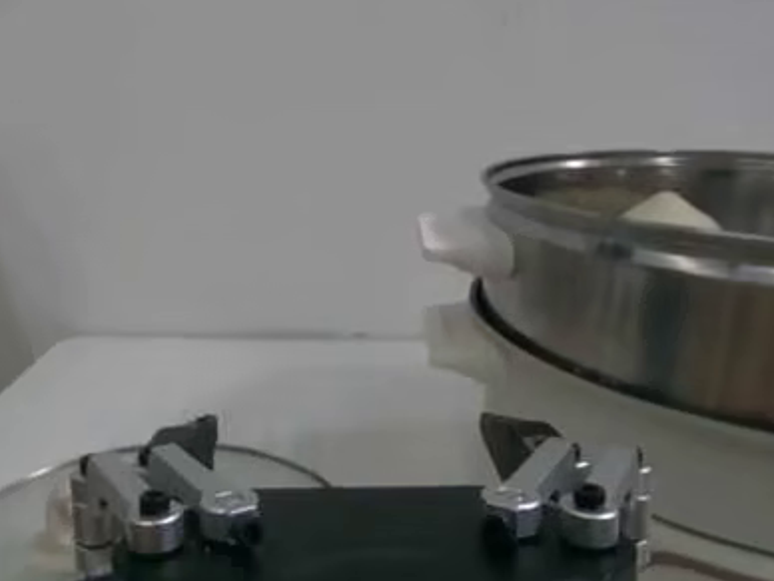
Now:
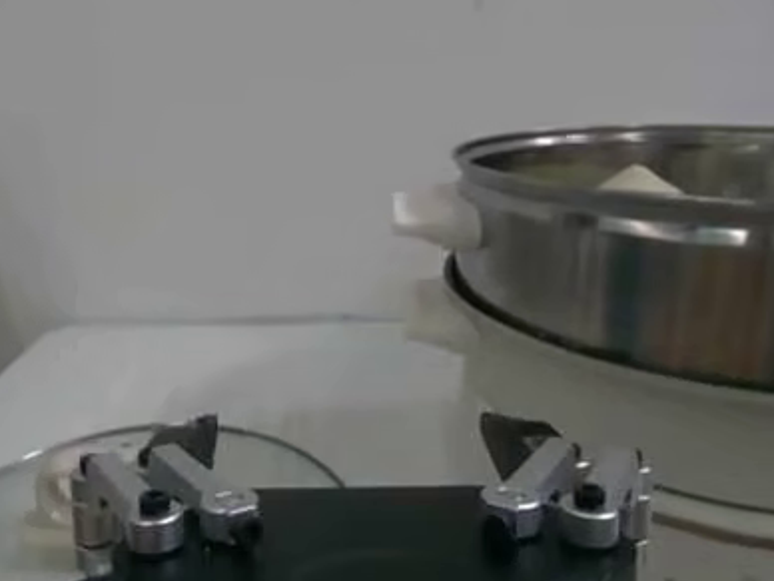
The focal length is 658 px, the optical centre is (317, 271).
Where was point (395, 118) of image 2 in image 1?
[414, 135]
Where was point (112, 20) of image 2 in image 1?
[131, 31]
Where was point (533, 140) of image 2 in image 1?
[564, 163]
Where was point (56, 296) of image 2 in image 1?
[67, 306]
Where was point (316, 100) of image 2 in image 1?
[333, 115]
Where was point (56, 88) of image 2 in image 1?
[73, 98]
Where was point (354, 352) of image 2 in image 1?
[366, 371]
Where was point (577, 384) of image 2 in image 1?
[608, 421]
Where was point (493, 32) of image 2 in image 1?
[515, 51]
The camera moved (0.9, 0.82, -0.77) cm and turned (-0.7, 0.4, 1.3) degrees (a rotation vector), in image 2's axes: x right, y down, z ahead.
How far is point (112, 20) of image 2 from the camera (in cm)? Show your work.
Same point in image 1: (131, 31)
Lens distortion: small
With the camera's turn undone = (131, 31) rotated by (0.7, -0.4, -1.3) degrees = (120, 26)
Disparity in x = 120 - 112 = 8 px, too small to triangulate
Depth by eye ≈ 64.3 cm
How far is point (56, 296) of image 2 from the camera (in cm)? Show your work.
Same point in image 1: (67, 306)
Lens distortion: small
With the camera's turn undone = (67, 306) rotated by (0.7, -0.4, -1.3) degrees = (63, 304)
Disparity in y = 304 - 296 = 8 px, too small to triangulate
Depth by eye ≈ 72.9 cm
